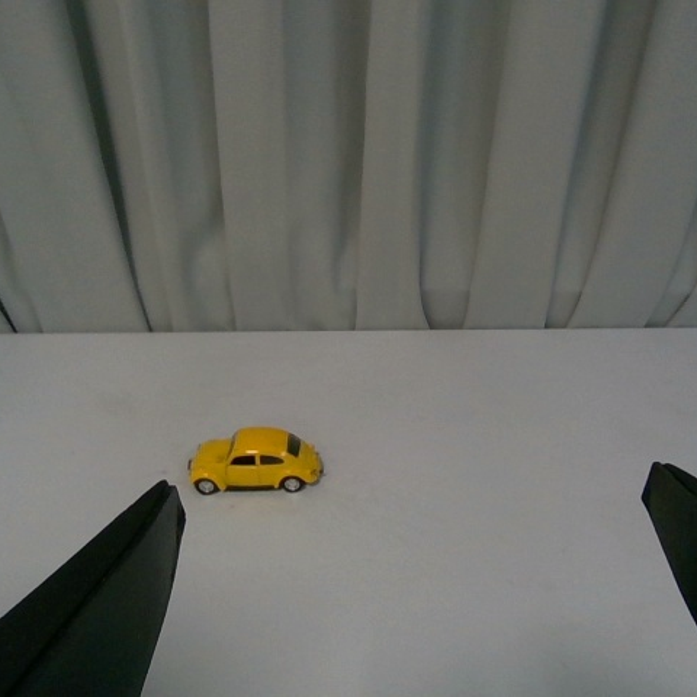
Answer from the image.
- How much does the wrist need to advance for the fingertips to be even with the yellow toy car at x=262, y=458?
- 0.266 metres
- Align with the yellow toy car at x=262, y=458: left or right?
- left
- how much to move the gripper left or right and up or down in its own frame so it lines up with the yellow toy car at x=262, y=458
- 0.069 metres to the left / 0.218 metres down
